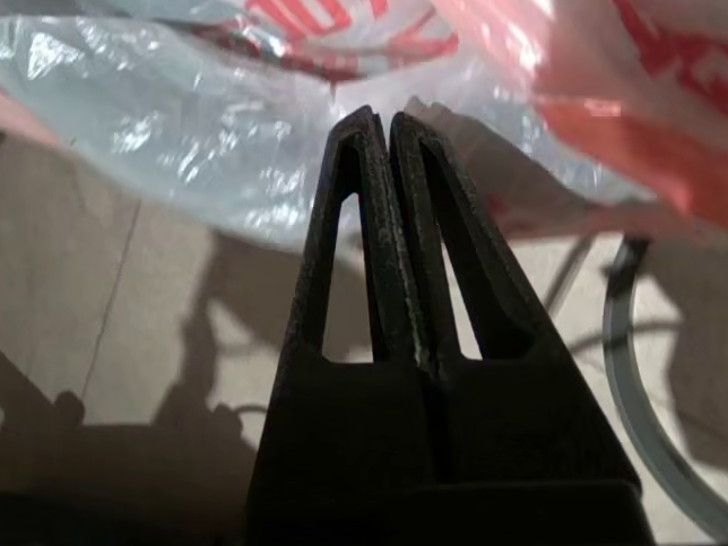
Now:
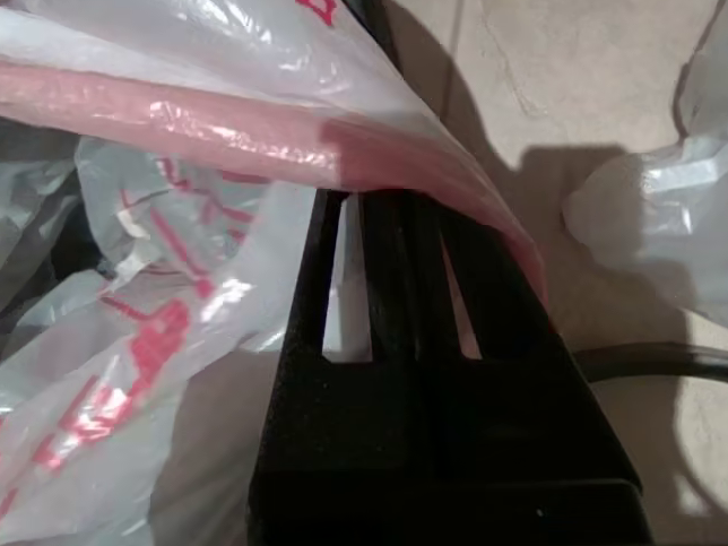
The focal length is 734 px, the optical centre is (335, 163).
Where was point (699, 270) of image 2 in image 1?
out of view
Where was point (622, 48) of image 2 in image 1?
out of view
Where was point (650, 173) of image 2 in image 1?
out of view
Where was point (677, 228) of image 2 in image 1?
out of view
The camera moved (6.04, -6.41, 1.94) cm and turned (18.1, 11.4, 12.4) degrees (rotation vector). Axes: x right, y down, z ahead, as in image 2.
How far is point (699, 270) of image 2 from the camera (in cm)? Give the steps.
Match in image 1: out of view, so can't triangulate
Estimated depth: about 30.4 cm
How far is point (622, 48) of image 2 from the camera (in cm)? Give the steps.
Match in image 1: out of view, so can't triangulate
Estimated depth: about 37.1 cm
